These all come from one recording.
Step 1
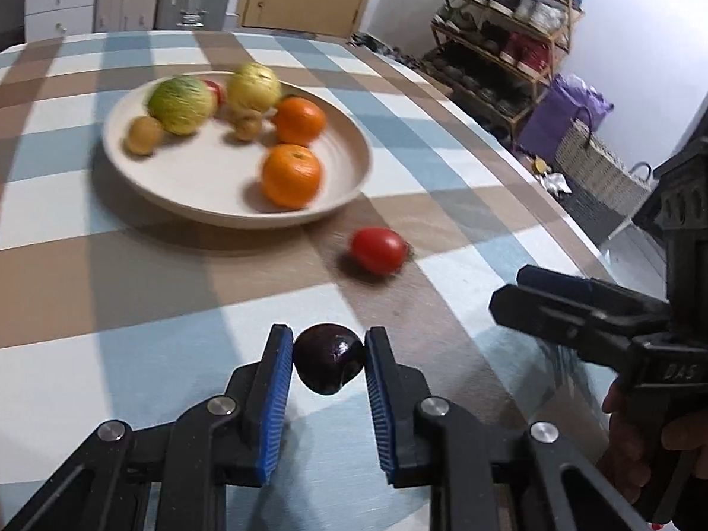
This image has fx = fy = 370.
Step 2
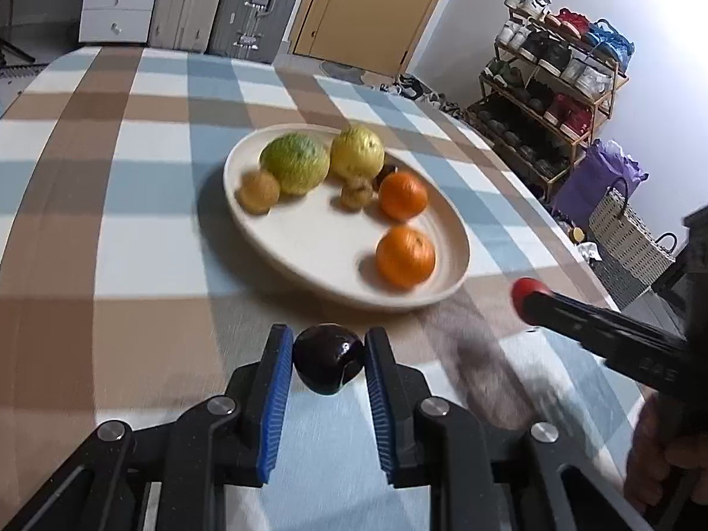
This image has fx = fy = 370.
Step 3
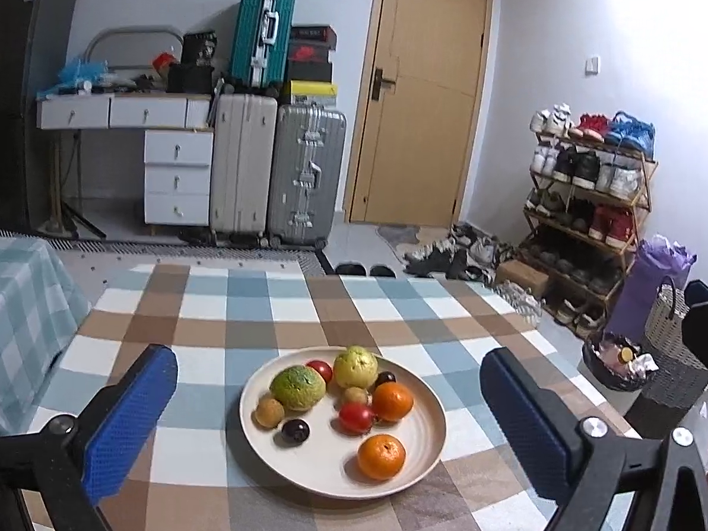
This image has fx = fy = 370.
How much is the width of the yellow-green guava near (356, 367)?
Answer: I'd put it at 4.7 centimeters.
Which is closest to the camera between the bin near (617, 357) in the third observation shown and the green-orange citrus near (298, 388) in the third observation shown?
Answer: That would be the green-orange citrus.
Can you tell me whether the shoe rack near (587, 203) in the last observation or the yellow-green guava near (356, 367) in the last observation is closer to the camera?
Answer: The yellow-green guava sits closer.
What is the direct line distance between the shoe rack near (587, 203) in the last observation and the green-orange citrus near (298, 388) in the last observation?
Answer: That's roughly 177.3 centimeters.
